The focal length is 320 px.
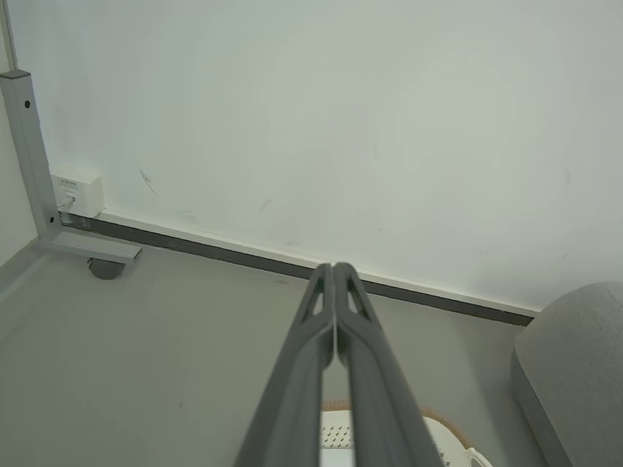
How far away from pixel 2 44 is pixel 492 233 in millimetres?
969

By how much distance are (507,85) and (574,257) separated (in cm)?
48.8

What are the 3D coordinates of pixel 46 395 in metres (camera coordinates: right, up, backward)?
(-0.405, -0.247, -0.469)

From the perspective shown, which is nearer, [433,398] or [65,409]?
[65,409]

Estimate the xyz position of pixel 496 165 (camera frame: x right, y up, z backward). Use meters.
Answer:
(0.387, 0.143, -0.645)

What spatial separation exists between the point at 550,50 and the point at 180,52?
25.75 inches

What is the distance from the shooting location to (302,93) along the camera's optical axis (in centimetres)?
60.2

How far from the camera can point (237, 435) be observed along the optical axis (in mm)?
477

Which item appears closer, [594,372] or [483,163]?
[594,372]

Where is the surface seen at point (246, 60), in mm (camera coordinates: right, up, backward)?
(-114, 309, -579)

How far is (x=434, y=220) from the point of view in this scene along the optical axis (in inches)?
28.45

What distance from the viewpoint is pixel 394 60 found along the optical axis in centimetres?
56.2

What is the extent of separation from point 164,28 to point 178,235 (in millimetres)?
420

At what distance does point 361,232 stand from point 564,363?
1.529ft

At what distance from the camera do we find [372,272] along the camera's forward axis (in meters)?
0.81

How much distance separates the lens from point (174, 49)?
0.58 meters

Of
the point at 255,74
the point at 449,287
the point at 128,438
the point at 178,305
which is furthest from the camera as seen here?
the point at 449,287

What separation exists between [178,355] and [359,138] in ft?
1.77

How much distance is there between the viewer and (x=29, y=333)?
1.782 ft

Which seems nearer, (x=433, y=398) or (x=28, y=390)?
(x=28, y=390)

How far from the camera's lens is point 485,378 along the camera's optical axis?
0.69m

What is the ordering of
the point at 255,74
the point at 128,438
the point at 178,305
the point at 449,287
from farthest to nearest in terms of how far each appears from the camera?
the point at 449,287 > the point at 178,305 > the point at 255,74 > the point at 128,438

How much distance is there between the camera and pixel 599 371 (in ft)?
1.48
